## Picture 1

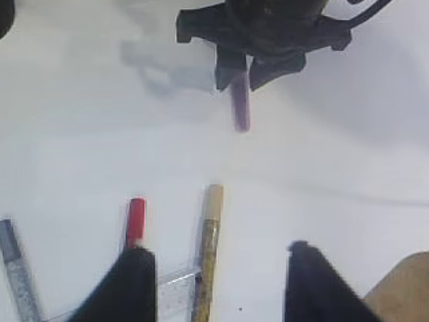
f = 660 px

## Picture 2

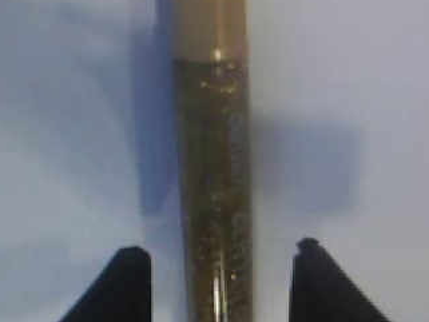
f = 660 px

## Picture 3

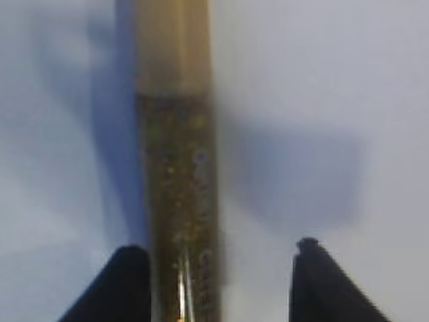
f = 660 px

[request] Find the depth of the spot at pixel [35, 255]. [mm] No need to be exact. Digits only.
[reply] 132
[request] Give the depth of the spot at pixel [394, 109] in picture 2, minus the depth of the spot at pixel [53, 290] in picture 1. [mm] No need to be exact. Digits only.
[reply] -378
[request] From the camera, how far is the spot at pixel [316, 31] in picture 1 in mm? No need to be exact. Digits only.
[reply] 488
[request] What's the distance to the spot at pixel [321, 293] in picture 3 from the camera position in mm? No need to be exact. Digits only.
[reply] 99
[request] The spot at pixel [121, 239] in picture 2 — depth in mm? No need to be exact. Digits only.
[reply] 142
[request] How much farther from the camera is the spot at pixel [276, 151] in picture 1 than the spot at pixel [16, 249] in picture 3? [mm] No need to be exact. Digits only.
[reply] 467
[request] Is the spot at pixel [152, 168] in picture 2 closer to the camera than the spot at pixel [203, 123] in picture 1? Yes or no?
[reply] yes
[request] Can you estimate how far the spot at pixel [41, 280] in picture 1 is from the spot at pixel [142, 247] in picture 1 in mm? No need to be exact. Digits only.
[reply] 82
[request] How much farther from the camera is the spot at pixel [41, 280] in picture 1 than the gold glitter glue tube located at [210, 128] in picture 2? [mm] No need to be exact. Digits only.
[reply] 393
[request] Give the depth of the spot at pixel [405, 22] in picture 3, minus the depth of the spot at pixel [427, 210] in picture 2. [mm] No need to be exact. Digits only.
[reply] -25
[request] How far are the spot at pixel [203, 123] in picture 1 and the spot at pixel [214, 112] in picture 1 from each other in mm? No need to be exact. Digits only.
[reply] 15
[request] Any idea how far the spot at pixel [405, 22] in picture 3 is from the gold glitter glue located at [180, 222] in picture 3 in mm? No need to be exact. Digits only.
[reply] 56
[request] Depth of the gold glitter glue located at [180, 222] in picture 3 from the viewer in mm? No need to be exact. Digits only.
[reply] 121
